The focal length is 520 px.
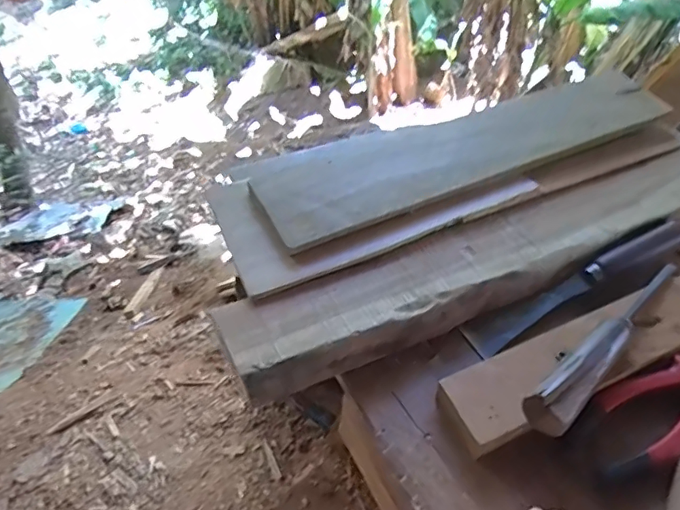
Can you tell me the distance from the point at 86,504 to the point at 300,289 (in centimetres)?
96.2

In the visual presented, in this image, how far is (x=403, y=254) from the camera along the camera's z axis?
0.484 metres

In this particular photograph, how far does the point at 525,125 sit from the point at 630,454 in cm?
36.4

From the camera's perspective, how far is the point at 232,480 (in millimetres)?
1128

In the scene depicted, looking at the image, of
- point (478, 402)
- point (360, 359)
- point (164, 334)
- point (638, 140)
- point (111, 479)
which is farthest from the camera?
point (164, 334)

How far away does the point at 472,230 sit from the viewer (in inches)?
19.94

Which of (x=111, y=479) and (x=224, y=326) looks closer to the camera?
(x=224, y=326)

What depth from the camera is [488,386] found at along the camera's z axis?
401 mm

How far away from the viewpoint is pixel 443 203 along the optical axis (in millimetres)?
508

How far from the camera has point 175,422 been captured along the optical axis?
127.0 centimetres

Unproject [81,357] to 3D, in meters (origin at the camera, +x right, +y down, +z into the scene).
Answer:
(-0.760, 0.302, 1.525)

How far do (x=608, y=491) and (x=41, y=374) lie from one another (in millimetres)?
1514

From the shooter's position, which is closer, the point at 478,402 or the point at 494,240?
the point at 478,402

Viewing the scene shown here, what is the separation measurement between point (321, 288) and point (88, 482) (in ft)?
3.271

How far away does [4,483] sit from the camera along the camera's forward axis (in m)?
1.158

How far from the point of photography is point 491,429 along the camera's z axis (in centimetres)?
38.0

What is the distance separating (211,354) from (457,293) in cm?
112.4

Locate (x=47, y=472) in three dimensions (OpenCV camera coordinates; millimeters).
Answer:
(-655, 490, 1165)

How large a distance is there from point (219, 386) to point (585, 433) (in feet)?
3.601

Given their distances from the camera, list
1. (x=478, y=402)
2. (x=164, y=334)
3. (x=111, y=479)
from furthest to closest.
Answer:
1. (x=164, y=334)
2. (x=111, y=479)
3. (x=478, y=402)

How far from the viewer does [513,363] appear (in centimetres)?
41.2

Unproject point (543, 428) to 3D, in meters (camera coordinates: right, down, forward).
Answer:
(0.144, 0.123, 0.364)

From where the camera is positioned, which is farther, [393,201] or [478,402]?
[393,201]
